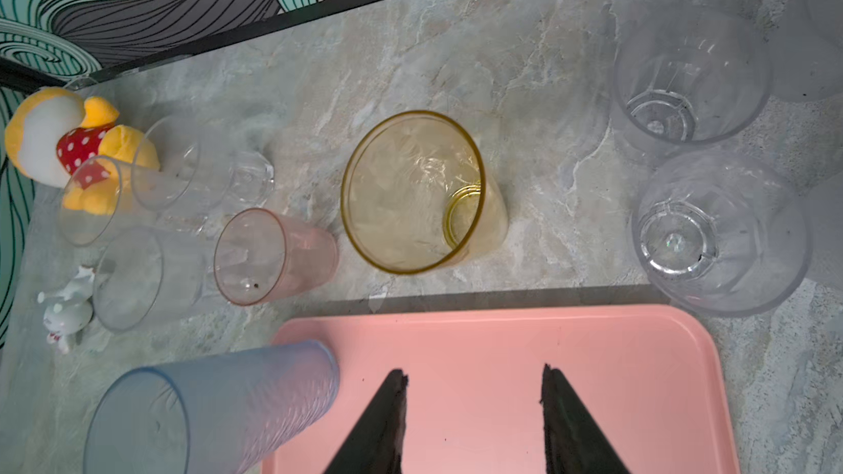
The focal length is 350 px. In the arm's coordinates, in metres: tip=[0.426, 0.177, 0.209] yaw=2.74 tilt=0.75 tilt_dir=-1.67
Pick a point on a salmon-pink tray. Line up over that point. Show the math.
Salmon-pink tray: pixel (634, 356)
Going straight down, the gripper lands at: (533, 316)
Error right in the image ≈ 0.072 m
Error up in the image ≈ -0.025 m
Image right, in the arm's axes = (cos(yaw), sin(yaw)) = (cos(2.74), sin(2.74)) = (-0.920, 0.391)
Image up, in the arm's axes = (-sin(yaw), cos(yaw)) = (-0.391, -0.920)
Move = error right · image right + error up · image up = 0.072 · (-0.920, 0.391) + (-0.025) · (-0.391, -0.920) = (-0.056, 0.051) m
New position = tip + move = (0.426, 0.177) + (-0.056, 0.051) = (0.370, 0.228) m
Distance to move = √((-0.056)² + 0.051²) = 0.076 m
Lined up before the move (within 0.02 m)? 0.076 ≥ 0.02, so no
